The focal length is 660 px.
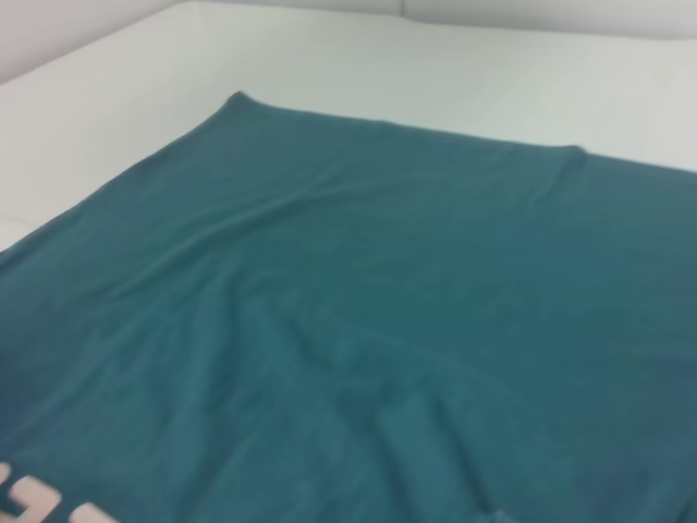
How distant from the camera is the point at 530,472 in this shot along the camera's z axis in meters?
0.317

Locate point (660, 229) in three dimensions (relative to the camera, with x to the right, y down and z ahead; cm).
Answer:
(21.9, -2.5, 47.7)

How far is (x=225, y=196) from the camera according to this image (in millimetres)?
570

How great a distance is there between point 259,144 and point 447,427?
0.392 metres

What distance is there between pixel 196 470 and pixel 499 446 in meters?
0.153

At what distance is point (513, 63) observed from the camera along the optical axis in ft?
2.522

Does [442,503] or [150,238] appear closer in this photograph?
[442,503]

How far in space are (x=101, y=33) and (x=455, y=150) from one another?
64.5 centimetres

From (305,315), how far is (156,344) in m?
0.095

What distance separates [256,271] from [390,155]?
0.654 feet

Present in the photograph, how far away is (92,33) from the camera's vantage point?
3.177ft

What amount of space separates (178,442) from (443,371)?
150mm

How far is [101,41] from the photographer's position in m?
0.976

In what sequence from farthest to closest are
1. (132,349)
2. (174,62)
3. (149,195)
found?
1. (174,62)
2. (149,195)
3. (132,349)

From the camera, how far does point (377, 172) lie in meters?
0.583

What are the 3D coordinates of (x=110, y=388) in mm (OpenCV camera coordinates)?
(-142, 73, 387)

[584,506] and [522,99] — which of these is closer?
[584,506]

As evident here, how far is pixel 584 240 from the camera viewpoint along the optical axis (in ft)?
1.557

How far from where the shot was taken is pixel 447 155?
59.9 cm

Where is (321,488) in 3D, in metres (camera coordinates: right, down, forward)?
(-0.016, 0.109, 0.321)

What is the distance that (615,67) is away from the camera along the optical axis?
28.84 inches

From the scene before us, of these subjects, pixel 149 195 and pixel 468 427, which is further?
pixel 149 195

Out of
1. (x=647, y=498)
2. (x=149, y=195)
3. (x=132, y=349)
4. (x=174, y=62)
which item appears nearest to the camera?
(x=647, y=498)
